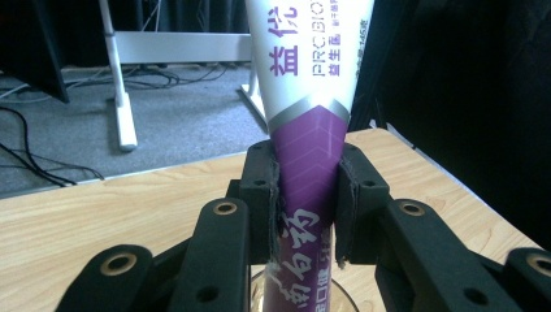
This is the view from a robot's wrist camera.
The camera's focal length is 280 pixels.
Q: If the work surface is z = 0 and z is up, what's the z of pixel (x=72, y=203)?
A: About 0.0 cm
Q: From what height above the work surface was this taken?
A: About 25.9 cm
